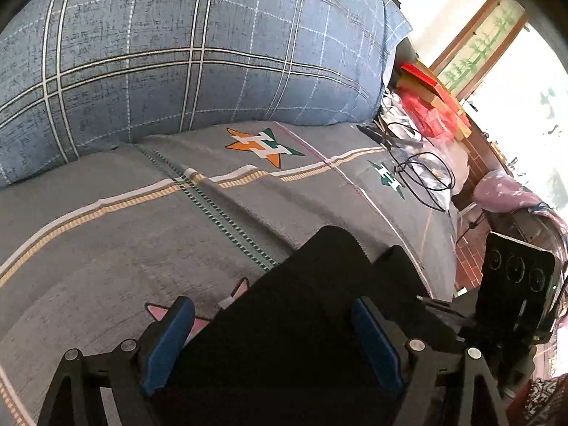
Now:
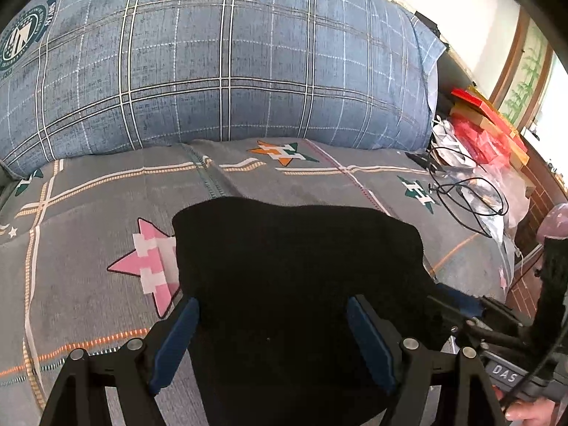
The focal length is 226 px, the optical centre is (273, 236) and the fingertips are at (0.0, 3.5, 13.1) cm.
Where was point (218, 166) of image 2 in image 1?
[210, 181]
